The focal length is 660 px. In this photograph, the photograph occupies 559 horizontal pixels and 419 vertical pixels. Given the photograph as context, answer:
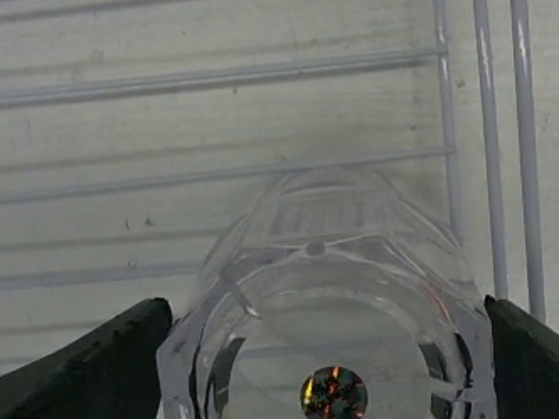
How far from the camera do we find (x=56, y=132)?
239 mm

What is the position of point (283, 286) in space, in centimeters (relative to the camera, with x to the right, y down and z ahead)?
(0.1, 1.5, 12.4)

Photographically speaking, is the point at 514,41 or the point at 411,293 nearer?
the point at 411,293

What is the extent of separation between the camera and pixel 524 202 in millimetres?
218

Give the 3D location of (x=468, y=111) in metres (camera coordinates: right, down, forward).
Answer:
(0.064, -0.033, 0.217)

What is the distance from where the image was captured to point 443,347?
0.402 ft

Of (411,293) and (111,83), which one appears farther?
(111,83)

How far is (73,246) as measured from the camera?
24.3cm

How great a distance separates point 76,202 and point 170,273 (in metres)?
0.041

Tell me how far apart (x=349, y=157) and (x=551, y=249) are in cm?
7.7

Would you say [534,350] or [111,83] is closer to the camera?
[534,350]

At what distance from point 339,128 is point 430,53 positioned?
0.129 feet

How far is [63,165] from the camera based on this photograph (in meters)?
0.240

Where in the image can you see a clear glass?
[314, 253]

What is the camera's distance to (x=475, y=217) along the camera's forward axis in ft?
0.726

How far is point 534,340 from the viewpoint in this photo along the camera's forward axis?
0.343 feet

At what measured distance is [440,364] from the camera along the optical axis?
123 mm

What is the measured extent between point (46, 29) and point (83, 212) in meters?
0.063
